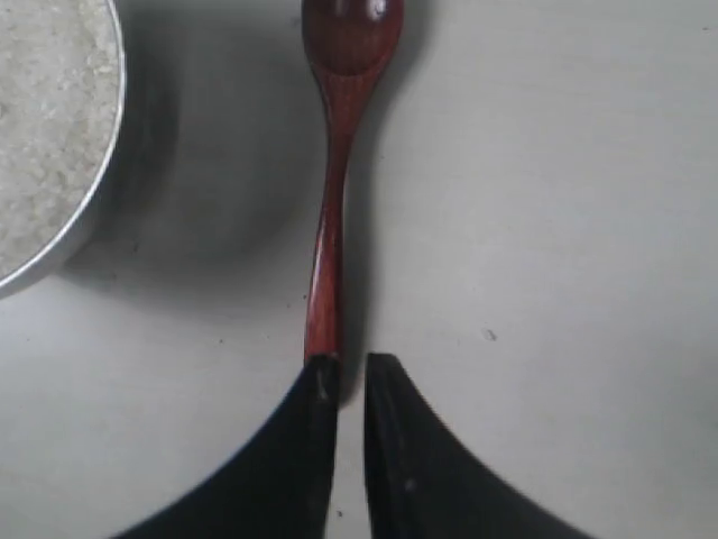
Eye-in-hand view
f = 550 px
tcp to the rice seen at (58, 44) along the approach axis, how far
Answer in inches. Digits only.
3.8
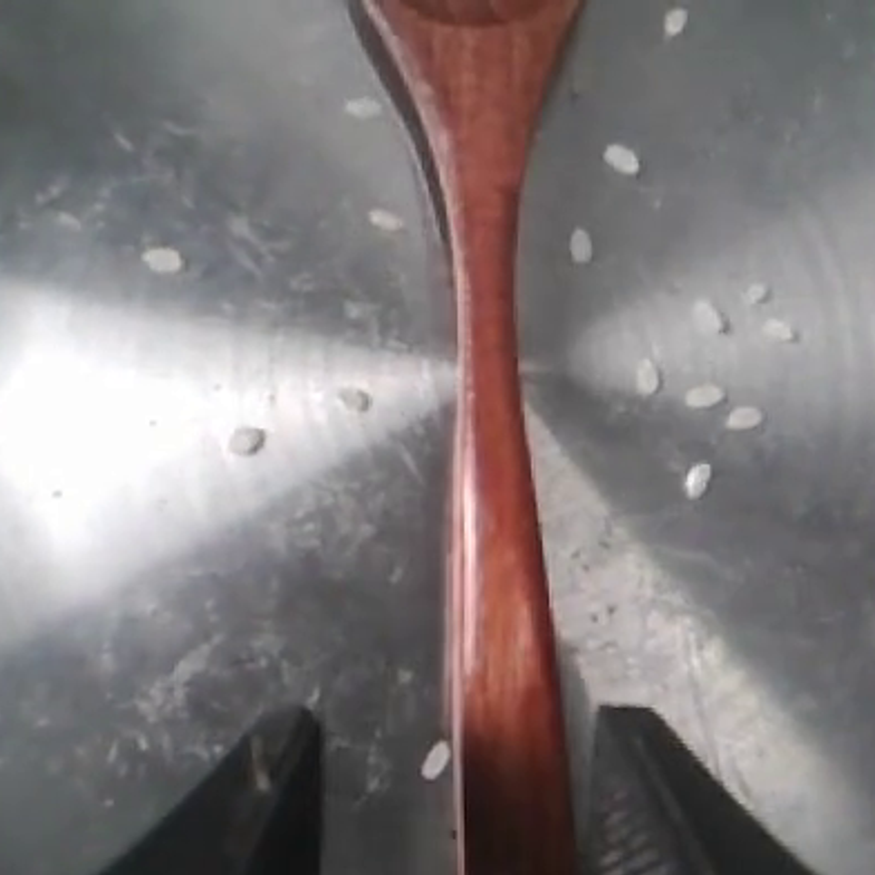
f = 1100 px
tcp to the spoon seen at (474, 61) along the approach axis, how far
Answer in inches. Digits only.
2.3
